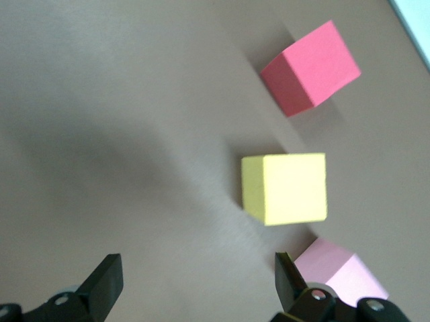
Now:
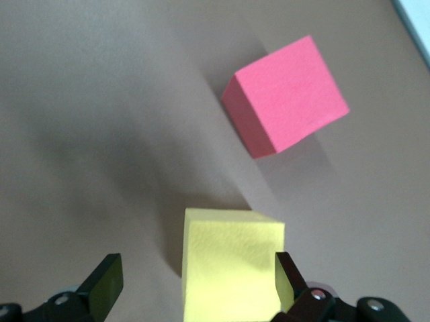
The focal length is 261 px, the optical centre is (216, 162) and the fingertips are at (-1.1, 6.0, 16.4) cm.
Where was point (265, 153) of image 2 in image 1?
[300, 110]
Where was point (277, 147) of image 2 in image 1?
[314, 102]
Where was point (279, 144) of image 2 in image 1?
[316, 100]
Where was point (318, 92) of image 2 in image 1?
[339, 61]
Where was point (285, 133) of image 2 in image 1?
[320, 91]
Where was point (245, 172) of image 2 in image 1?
[281, 127]
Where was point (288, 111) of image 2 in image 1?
[320, 76]
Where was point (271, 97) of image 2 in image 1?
[308, 67]
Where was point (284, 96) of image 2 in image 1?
[317, 66]
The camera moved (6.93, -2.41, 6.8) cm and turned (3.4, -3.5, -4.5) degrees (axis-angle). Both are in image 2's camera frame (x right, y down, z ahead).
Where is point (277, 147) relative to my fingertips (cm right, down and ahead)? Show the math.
In image 1: (314, 102)
Lens distortion: small
With the camera's turn undone = (314, 102) rotated by (-3.4, 3.5, 4.5) degrees = (335, 125)
Parallax in x = 335 - 277 = 58 px
Pixels from centre = 335 - 216 = 119 px
Depth = (focal length · move right - pixels from centre · move ahead) / parallax = (261 · 6.93 - 119 · 6.8) / 58 = (1808.73 - 809.2) / 58 = 999.53 / 58 = 17.2 cm
Right of the camera = (x - centre x) · depth / focal length = (277 - 216) · 17.2 / 261 = 4.0 cm
Down from the camera = (y - centre y) · depth / focal length = (147 - 162) · 17.2 / 261 = -1.0 cm
Offset = (right, down, depth) - fingertips = (4.0, -1.0, 17.2) - (-1.1, 6.0, 16.4) = (5.1, -7.0, 0.8) cm
Between the fingers? no
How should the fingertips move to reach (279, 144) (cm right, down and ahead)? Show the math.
In image 1: (316, 100)
Lens distortion: small
With the camera's turn undone = (316, 100) rotated by (-3.4, 3.5, 4.5) degrees = (338, 123)
Parallax in x = 338 - 279 = 59 px
Pixels from centre = 338 - 216 = 122 px
Depth = (focal length · move right - pixels from centre · move ahead) / parallax = (261 · 6.93 - 122 · 6.8) / 59 = (1808.73 - 829.6) / 59 = 979.13 / 59 = 16.6 cm
Right of the camera = (x - centre x) · depth / focal length = (279 - 216) · 16.6 / 261 = 4.0 cm
Down from the camera = (y - centre y) · depth / focal length = (144 - 162) · 16.6 / 261 = -1.1 cm
Offset = (right, down, depth) - fingertips = (4.0, -1.1, 16.6) - (-1.1, 6.0, 16.4) = (5.1, -7.1, 0.2) cm
Between the fingers? no
